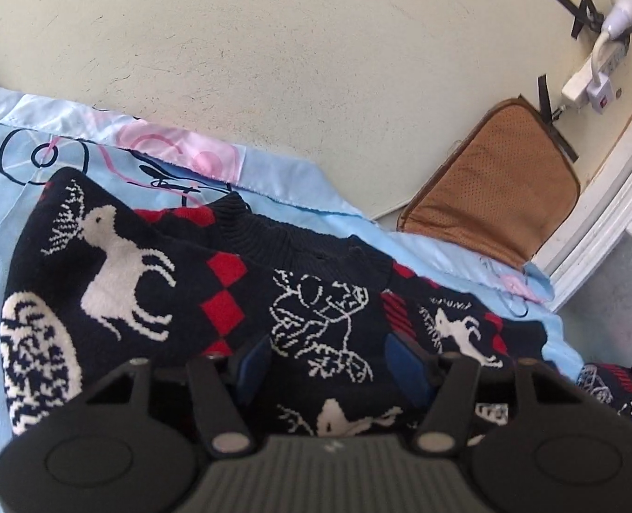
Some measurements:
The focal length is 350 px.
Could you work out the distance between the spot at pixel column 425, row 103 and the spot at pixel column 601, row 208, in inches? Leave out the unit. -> 18.9
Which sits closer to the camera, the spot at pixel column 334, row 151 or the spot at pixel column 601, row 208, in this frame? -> spot at pixel column 334, row 151
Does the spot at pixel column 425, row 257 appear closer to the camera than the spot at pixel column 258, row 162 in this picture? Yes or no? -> no
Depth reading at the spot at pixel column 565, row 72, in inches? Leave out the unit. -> 13.8
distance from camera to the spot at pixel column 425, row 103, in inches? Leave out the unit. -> 13.8
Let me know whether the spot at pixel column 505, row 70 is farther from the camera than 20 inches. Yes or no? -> no
